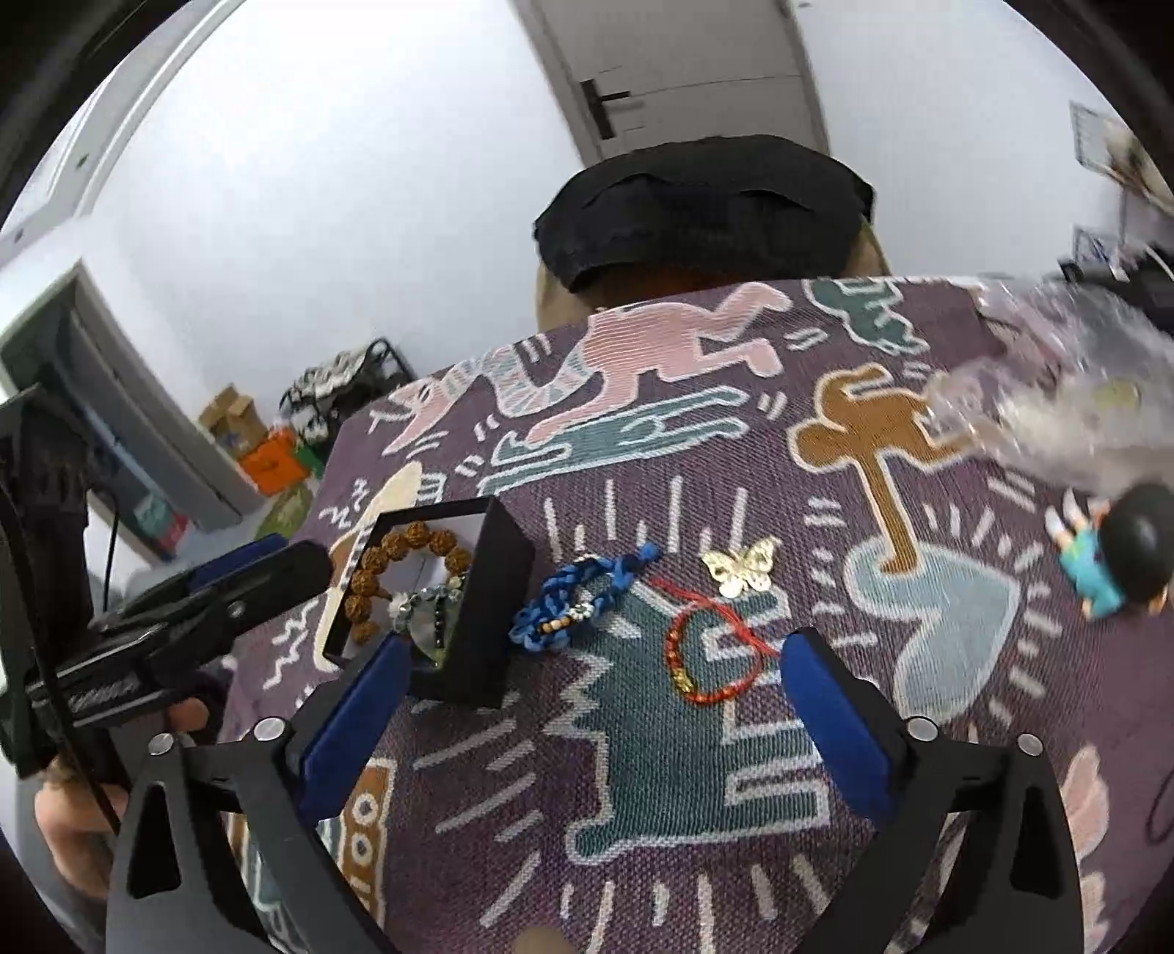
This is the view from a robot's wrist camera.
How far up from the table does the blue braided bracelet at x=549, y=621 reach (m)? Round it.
roughly 0.03 m

